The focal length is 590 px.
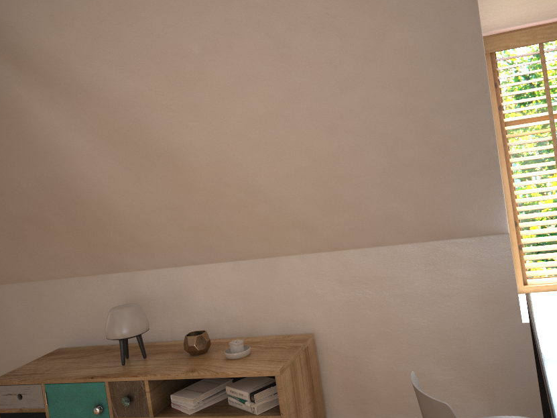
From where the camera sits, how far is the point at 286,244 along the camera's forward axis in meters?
3.32

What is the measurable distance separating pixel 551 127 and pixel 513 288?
102 cm

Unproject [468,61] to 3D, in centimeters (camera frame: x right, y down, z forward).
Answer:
(69, -53, 210)

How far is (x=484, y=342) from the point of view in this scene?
3.10 m

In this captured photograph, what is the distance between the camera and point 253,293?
3524 millimetres

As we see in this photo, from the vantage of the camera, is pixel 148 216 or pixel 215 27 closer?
pixel 215 27

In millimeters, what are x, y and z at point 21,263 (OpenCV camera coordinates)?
(-1624, 340, 3853)

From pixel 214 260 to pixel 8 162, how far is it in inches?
49.1

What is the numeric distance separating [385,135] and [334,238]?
0.89 meters

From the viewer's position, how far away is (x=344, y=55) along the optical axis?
7.01 ft

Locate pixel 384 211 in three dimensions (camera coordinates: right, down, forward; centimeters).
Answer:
(53, 1, 295)

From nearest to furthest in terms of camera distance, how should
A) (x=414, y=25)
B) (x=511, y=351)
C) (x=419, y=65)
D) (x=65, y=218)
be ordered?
(x=414, y=25), (x=419, y=65), (x=511, y=351), (x=65, y=218)

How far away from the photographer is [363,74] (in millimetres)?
2201

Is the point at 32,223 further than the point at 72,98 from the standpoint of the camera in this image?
Yes

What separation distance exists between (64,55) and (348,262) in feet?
5.95

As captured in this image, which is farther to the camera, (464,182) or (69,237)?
(69,237)

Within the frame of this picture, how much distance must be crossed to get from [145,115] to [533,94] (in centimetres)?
233

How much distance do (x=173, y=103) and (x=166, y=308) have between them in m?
1.68

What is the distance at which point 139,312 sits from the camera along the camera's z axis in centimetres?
338

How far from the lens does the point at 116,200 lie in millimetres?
3123

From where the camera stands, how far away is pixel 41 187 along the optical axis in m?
3.09

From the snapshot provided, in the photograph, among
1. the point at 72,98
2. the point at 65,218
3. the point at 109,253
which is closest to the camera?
the point at 72,98

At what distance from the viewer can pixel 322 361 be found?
342 cm
